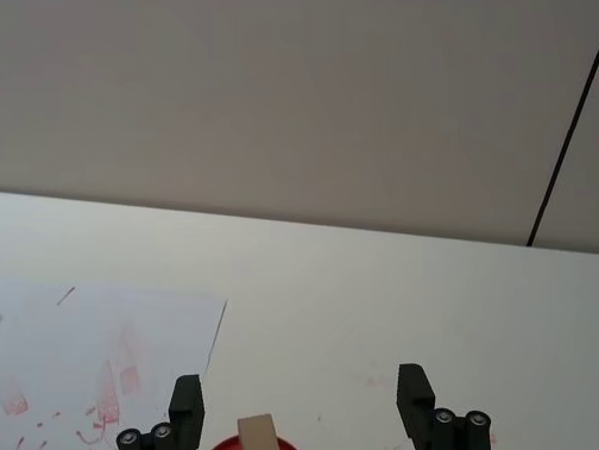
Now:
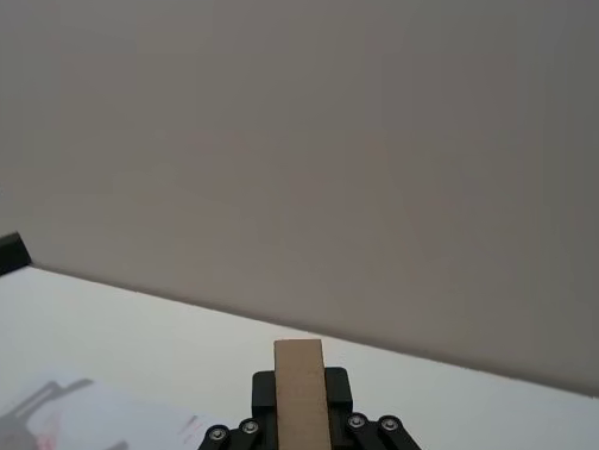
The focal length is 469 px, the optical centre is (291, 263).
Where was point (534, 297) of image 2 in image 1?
[370, 151]
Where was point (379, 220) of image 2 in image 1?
[232, 89]
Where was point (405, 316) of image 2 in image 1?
[265, 183]
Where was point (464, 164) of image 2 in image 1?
[301, 27]
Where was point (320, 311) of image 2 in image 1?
[186, 188]
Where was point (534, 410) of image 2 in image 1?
[375, 248]
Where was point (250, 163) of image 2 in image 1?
[98, 35]
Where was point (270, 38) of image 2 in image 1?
out of view
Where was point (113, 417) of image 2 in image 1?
out of view
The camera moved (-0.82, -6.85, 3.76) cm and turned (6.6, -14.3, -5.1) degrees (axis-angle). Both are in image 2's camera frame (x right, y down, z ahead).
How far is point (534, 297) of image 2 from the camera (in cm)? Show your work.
Same point in image 1: (370, 151)
Lens distortion: small
Without the rotation = (370, 151) rotated by (-6.6, 14.3, 5.1) degrees = (503, 214)
Parallax in y = 214 - 297 = -83 px
Pixels from centre = 214 - 263 = -49 px
Depth = (focal length × move down - pixels from centre × move ahead) / parallax = (469 × (-6.85) - (-49) × 3.76) / (-83) = (-3212.65 - (-184.24)) / (-83) = -3028.41 / (-83) = 36.5 cm
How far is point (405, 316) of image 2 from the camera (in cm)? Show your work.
Same point in image 1: (265, 183)
Lens distortion: small
Without the rotation = (265, 183) rotated by (-6.6, 14.3, 5.1) degrees = (388, 240)
Parallax in y = 240 - 316 = -76 px
Pixels from centre = 240 - 263 = -23 px
Depth = (focal length × move down - pixels from centre × move ahead) / parallax = (469 × (-6.85) - (-23) × 3.76) / (-76) = (-3212.65 - (-86.48)) / (-76) = -3126.17 / (-76) = 41.1 cm
